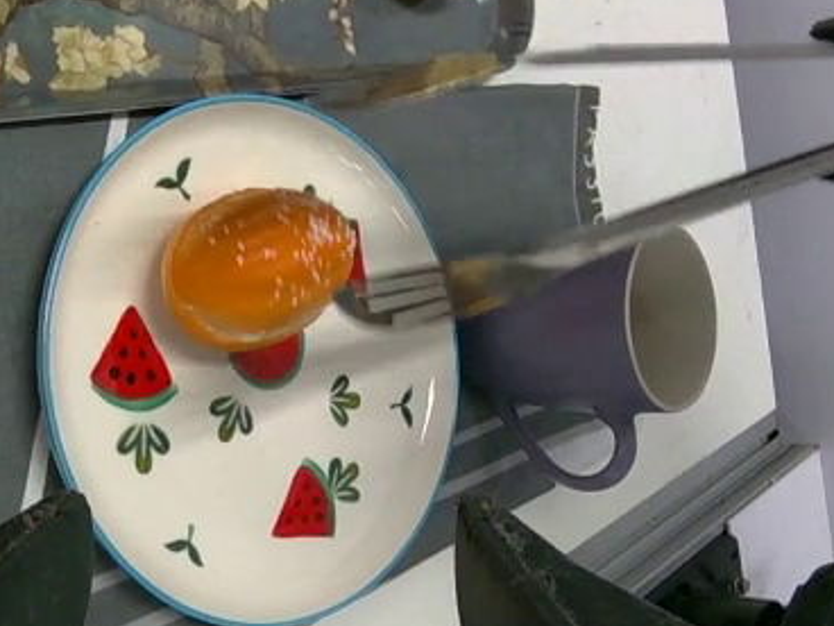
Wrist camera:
If a spotlight crossed the photo starting at the right edge, would it light the plate @ <261, 495> after or before lighting the centre?
Answer: after
If this photo were printed as a transparency, would the round bun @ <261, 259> appear on the right or left when viewed face-up?
Answer: left
